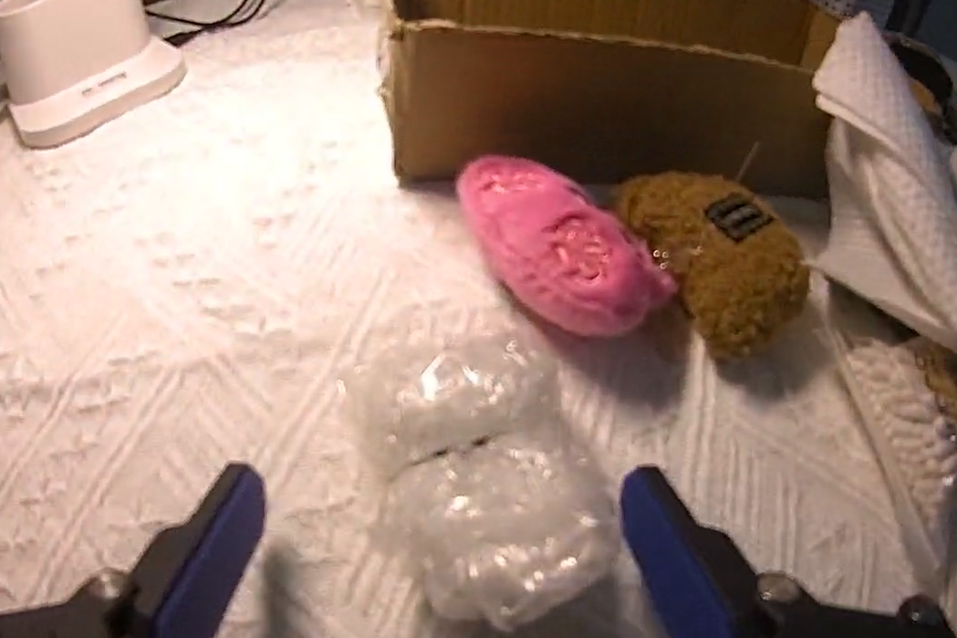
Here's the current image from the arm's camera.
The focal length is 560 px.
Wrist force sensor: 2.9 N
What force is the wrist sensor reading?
The wrist sensor is reading 2.9 N.
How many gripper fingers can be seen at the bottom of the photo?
There are two gripper fingers in view.
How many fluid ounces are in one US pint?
There are 16 US fluid ounces in one US pint.
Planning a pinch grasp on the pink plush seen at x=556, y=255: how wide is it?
36 millimetres
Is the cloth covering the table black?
No, it isn't.
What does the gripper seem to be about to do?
Pick up the clear plastic-wrapped bundle.
